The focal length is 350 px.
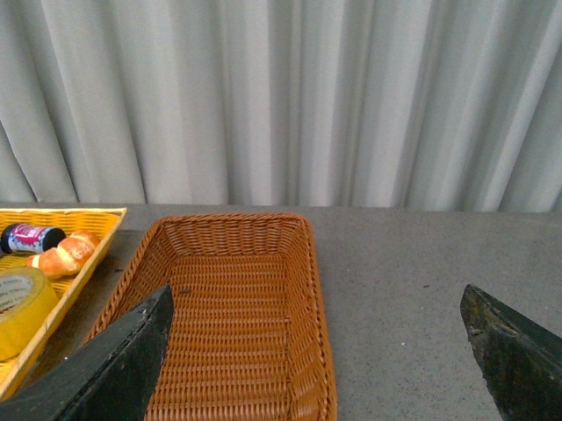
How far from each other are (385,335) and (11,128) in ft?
2.317

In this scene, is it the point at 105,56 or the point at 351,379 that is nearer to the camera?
the point at 351,379

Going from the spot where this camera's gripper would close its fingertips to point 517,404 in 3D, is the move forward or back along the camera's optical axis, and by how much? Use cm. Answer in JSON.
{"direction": "back", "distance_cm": 2.2}

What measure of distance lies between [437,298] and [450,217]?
0.856ft

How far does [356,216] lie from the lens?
0.694 meters

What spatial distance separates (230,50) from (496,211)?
60.7 cm

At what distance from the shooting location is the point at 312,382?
1.062 feet

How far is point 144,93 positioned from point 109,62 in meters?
0.071

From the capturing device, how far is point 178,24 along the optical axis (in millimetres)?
545

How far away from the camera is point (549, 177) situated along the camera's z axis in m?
0.669

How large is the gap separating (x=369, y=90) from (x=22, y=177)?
0.702 metres

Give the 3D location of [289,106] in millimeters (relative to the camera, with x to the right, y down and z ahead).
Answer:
(14, -203, 654)

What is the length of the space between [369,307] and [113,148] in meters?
0.534

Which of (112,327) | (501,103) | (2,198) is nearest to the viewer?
(112,327)

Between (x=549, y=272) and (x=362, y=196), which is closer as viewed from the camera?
(x=549, y=272)

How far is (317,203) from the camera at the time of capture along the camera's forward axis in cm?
73.4

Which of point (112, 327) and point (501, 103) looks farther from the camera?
point (501, 103)

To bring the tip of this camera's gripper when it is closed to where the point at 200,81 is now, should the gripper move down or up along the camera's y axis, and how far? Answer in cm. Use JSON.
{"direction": "up", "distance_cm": 25.3}

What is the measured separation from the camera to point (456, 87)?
61.5 centimetres

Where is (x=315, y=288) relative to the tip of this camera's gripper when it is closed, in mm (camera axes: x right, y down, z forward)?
(32, 63, 307)

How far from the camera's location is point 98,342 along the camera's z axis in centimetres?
7.2

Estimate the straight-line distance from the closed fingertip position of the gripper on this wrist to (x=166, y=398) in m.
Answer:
0.317

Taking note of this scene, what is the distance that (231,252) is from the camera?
1.820 feet

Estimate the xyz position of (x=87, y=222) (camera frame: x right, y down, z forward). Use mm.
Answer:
(-328, 13, 586)

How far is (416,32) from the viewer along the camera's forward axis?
1.822ft

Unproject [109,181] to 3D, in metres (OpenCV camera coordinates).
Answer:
(-0.344, -0.067, 0.695)

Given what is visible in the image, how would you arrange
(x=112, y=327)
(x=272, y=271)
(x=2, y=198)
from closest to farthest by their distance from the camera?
(x=112, y=327), (x=272, y=271), (x=2, y=198)
